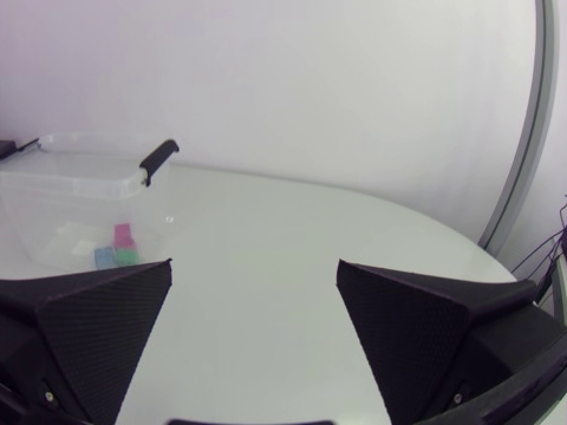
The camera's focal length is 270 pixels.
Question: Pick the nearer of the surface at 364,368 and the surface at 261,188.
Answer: The surface at 364,368

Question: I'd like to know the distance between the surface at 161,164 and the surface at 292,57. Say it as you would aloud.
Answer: Forty-six centimetres

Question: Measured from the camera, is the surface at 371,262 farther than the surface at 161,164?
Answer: Yes

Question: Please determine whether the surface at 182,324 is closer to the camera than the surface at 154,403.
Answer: No

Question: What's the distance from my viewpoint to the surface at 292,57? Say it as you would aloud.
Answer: Fifty-seven centimetres

